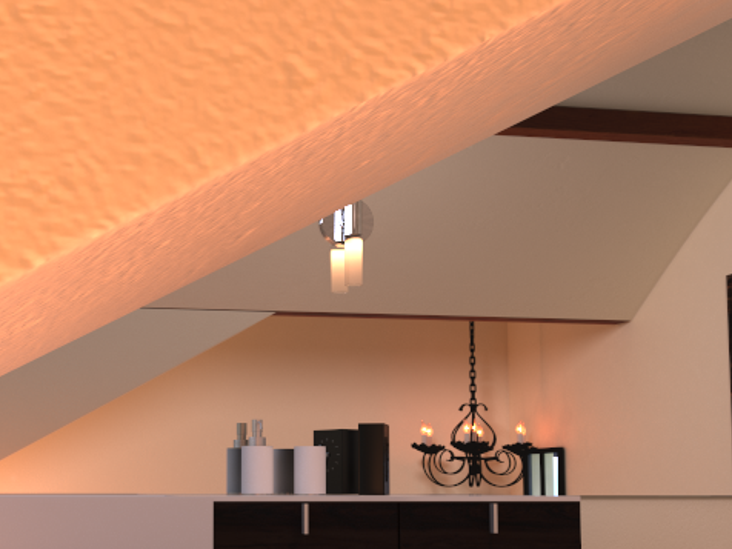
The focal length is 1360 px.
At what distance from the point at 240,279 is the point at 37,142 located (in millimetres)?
2937

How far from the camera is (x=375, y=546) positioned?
9.37 feet

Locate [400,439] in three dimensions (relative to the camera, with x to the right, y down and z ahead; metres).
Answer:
(0.08, 0.40, 3.28)

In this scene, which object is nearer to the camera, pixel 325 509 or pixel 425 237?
pixel 325 509

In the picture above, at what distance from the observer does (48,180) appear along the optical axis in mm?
314

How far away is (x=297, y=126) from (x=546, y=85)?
31cm

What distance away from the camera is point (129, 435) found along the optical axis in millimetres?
3105

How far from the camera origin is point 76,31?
0.32 metres

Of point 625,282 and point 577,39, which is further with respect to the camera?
point 625,282

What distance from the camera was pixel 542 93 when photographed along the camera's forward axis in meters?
0.66

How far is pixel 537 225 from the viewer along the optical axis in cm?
348

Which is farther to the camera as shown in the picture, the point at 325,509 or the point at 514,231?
the point at 514,231

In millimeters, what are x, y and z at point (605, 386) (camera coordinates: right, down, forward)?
(593, 282, 3454)

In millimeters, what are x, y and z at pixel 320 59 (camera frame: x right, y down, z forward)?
(-11, -53, 339)

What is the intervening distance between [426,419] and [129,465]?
729 mm

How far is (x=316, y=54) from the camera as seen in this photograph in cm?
34

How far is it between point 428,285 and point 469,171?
0.31 m

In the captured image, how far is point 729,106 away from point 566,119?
46 centimetres

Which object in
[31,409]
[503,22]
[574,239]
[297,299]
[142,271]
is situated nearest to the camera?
[503,22]

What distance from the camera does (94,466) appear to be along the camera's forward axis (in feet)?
10.1

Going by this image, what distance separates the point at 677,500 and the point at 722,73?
1128 mm

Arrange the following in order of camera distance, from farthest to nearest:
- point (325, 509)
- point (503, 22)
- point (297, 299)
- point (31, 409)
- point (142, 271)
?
point (297, 299), point (31, 409), point (325, 509), point (142, 271), point (503, 22)

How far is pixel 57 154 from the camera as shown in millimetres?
316
